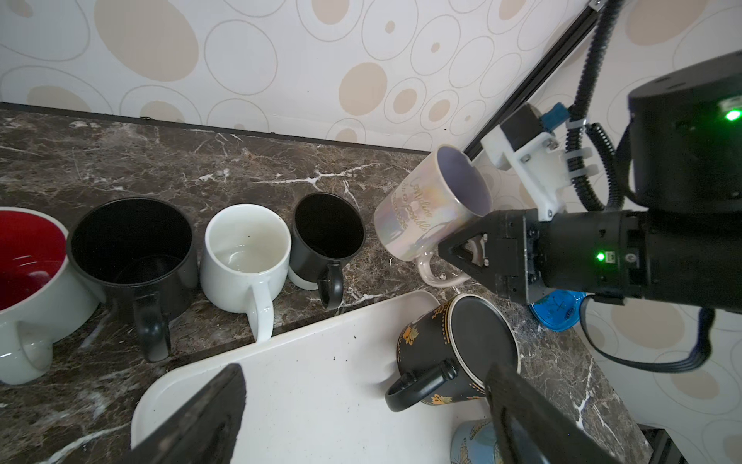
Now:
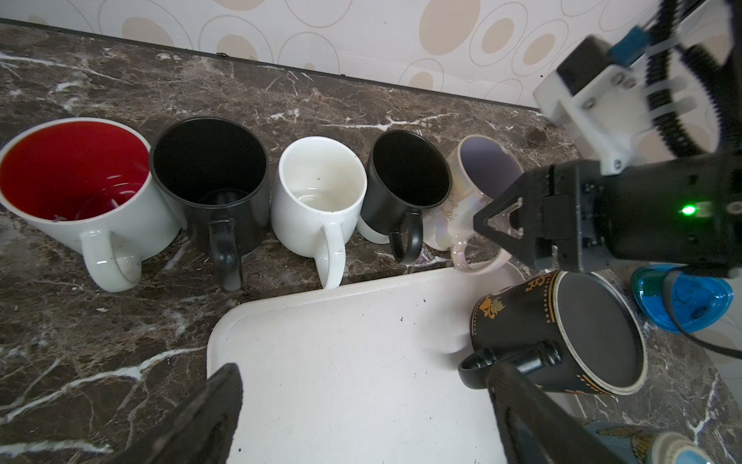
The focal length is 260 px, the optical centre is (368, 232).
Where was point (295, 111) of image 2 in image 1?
[224, 172]
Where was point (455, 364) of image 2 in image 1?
[383, 392]
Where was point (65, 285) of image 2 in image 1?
out of view
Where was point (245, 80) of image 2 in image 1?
[172, 144]
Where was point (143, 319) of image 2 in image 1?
[54, 406]
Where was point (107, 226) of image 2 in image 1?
[14, 317]
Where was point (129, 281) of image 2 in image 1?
[37, 369]
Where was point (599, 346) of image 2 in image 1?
[485, 356]
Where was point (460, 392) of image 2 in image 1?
[389, 417]
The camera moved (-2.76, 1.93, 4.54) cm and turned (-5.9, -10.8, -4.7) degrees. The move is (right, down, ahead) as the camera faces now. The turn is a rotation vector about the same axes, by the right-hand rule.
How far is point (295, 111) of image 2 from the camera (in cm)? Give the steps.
In image 1: (224, 172)
Lens distortion: small, but non-square pixels can throw off triangulation
Depth ≈ 37.4 cm
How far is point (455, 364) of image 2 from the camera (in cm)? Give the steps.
In image 1: (383, 392)
Lens distortion: small, but non-square pixels can throw off triangulation
Depth ≈ 28.9 cm
